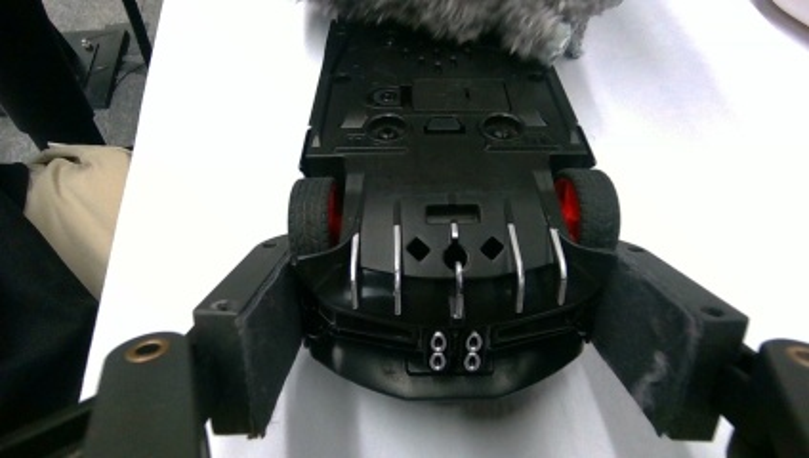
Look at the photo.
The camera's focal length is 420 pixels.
<question>In the picture, does the path from the furry cloth at (x=537, y=25) to the black toy car at (x=456, y=214) go down or up?</question>
<answer>Down.</answer>
<question>Please say whether the black toy car at (x=456, y=214) is narrow enough for gripper fingers that open to 100mm.</question>
<answer>Yes.</answer>
<question>Horizontally speaking, does the furry cloth at (x=537, y=25) need to move left or right to be in the middle of the image?</question>
<answer>Left.</answer>
